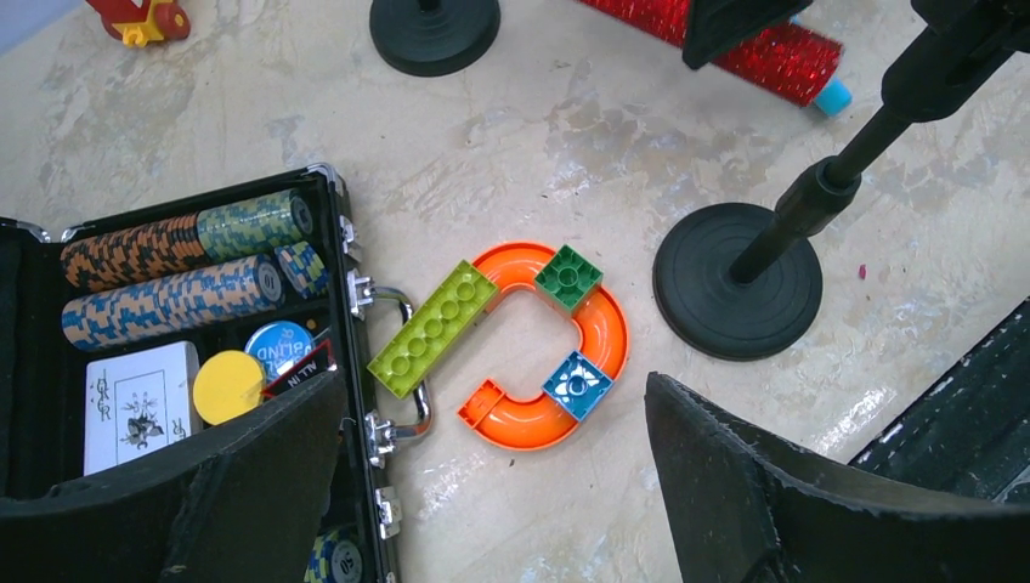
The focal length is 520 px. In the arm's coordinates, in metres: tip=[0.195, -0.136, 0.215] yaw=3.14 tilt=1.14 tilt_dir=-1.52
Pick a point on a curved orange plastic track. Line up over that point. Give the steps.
Curved orange plastic track: at (524, 424)
Where the gripper would land: (541, 423)
Offset right in the picture: about -0.012 m
Offset up in the picture: about 0.000 m
Picture right, in the arm's axes = (cos(yaw), sin(yaw)) = (cos(3.14), sin(3.14)) = (-1.000, 0.002)
Picture up, in the arm's axes = (-sin(yaw), cos(yaw)) = (-0.002, -1.000)
Move = offset right * picture right + offset up * picture up = -0.012 * (-1.000, 0.002) + 0.000 * (-0.002, -1.000) = (0.012, 0.000) m
Goal = tip + move = (0.195, -0.136) + (0.012, 0.000) = (0.207, -0.136) m
Distance to move = sqrt(0.012^2 + 0.000^2) = 0.012 m
Lined up before moving (within 0.02 m)? 0.012 < 0.02, so yes
